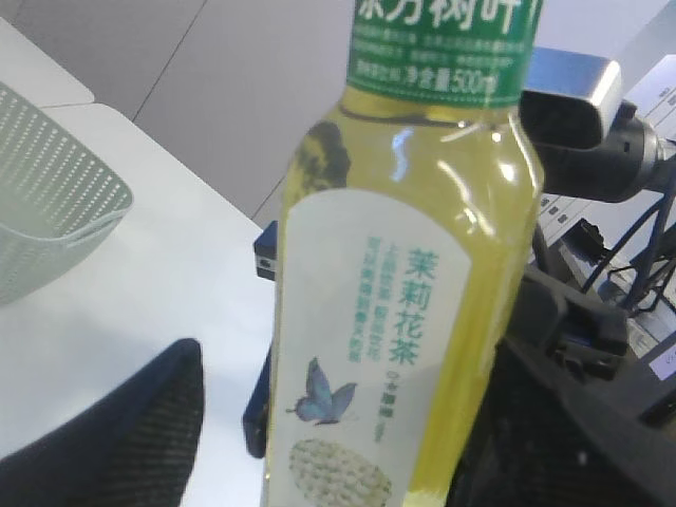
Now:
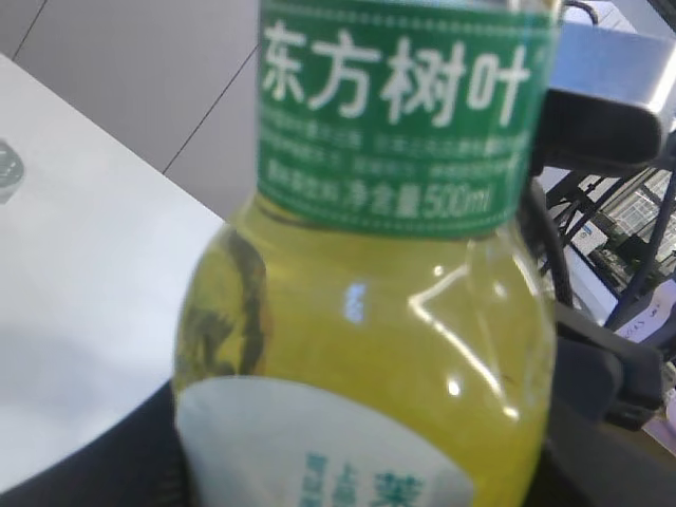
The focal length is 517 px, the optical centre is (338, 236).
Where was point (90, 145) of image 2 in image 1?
[188, 187]
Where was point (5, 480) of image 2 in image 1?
hidden
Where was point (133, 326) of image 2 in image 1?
[211, 338]
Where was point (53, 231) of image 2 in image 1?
[153, 254]
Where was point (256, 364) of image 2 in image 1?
moved
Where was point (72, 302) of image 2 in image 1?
[163, 312]
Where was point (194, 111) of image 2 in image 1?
[280, 164]
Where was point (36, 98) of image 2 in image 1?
[148, 148]
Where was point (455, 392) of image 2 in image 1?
moved
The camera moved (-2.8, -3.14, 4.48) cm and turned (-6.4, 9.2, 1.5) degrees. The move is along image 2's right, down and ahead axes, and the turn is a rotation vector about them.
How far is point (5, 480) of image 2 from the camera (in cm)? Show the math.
In image 1: hidden, so can't triangulate
Estimated depth ≈ 31.3 cm
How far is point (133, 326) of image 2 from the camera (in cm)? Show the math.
In image 1: (211, 338)
Lens distortion: small
Without the rotation = (211, 338) rotated by (6.4, -9.2, -1.5) degrees = (124, 287)
Shift in y = 287 - 326 = -39 px
Pixels from centre = 287 - 236 = 51 px
Depth = (focal length · move down - pixels from centre · move ahead) / shift = (517 · (-3.14) - 51 · 4.48) / (-39) = (-1623.38 - 228.48) / (-39) = -1851.86 / (-39) = 47.5 cm
